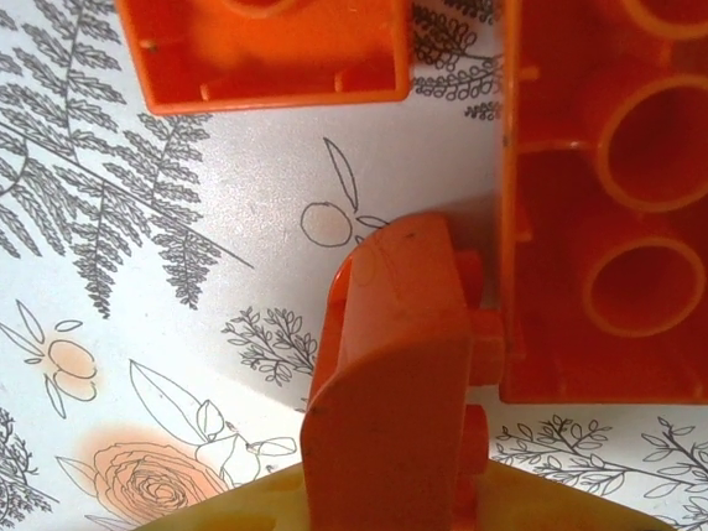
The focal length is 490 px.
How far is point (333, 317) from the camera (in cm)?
7.7
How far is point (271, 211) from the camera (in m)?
0.08
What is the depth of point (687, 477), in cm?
9.8
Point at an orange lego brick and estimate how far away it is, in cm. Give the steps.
Pixel: (206, 55)
Endpoints: (133, 57), (409, 57)
Span in pixels = 409 - 133 = 276 px
Actual span ≈ 3.2 cm
Depth = focal length × actual span / span in pixels = 490 × 3.2 / 276 = 5.7 cm
